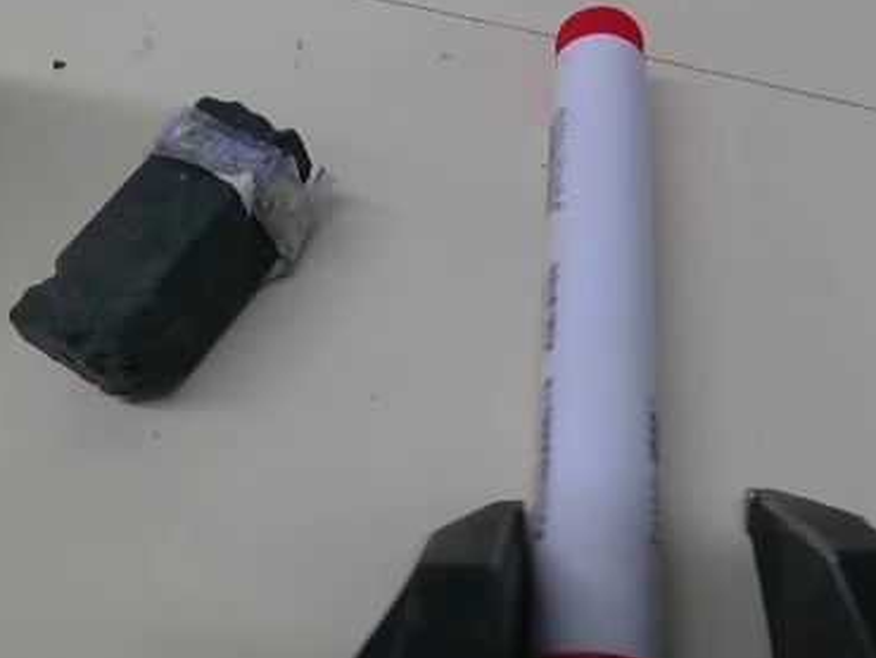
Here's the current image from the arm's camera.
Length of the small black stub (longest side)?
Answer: About 4.3 cm.
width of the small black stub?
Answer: About 2.2 cm.
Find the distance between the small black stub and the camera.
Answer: About 11.7 cm.
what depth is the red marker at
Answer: About 11.5 cm.
